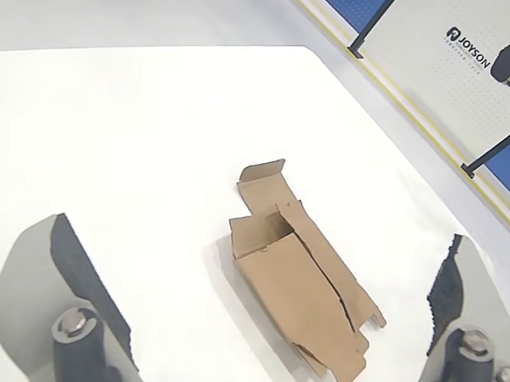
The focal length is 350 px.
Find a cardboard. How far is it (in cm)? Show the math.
Position in the image: (306, 287)
Edges: (239, 180), (361, 371)
Size in pixels = √((361 - 239)² + (371 - 180)²) = 227 px
True size ≈ 22.3 cm
Depth = focal length · true size / size in pixels = 350 · 22.3 / 227 = 34.4 cm
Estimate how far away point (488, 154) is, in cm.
270.4
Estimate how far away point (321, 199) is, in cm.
46.6
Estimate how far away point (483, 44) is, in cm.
243.4
